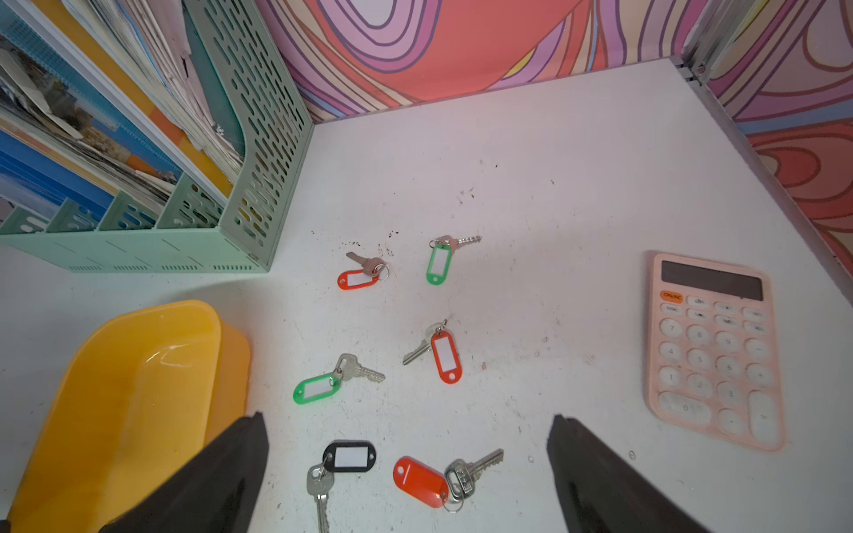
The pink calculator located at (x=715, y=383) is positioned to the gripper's right.
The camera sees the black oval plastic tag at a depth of 27 centimetres.
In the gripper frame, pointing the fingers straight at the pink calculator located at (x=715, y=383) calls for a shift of 25 centimetres right and 10 centimetres down.
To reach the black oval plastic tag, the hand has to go left.
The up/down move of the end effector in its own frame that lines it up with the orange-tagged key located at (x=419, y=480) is 18 centimetres down.
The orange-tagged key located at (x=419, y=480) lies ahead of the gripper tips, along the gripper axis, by 9 centimetres.
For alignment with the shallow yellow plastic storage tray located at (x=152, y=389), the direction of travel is left.
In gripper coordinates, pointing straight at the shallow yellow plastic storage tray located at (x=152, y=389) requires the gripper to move down.
